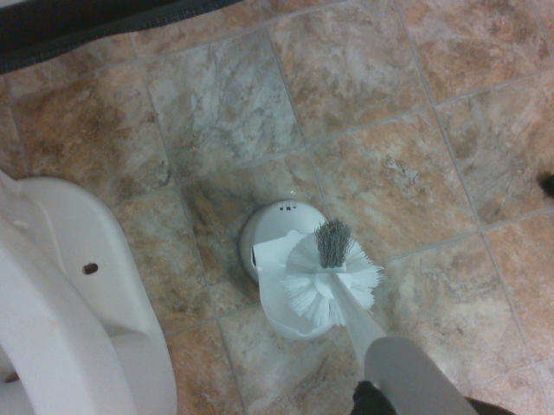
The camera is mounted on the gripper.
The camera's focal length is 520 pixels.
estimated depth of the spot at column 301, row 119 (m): 0.786
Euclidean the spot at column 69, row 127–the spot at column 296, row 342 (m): 0.457
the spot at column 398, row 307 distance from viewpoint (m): 0.745
